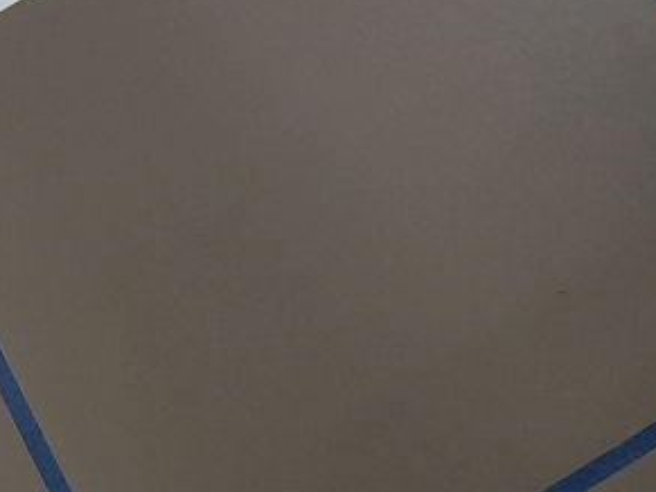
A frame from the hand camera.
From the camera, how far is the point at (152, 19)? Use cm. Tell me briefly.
Its depth is about 60.8 cm.
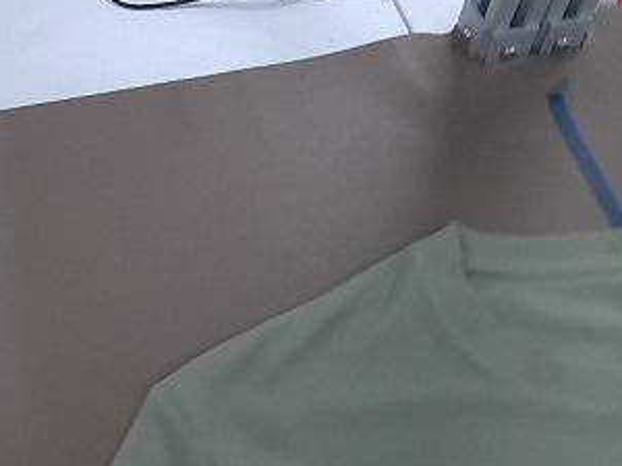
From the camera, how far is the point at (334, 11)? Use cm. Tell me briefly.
Its depth is about 73.6 cm.
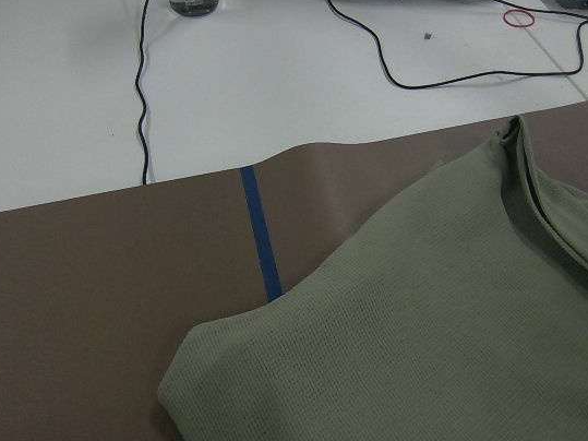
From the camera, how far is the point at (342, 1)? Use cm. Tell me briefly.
Its depth is about 72.6 cm.
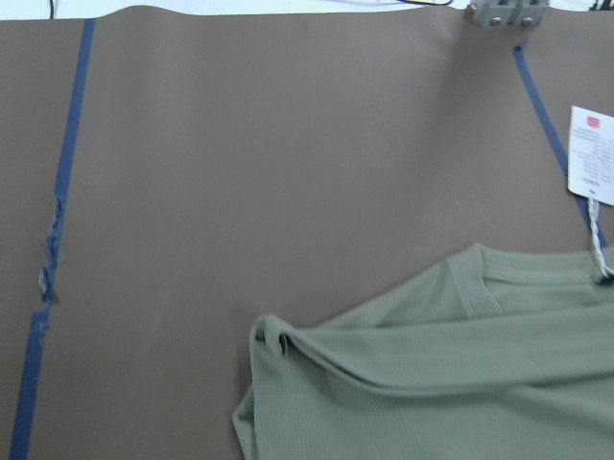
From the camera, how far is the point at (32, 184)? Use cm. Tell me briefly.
Its depth is about 34.4 cm.
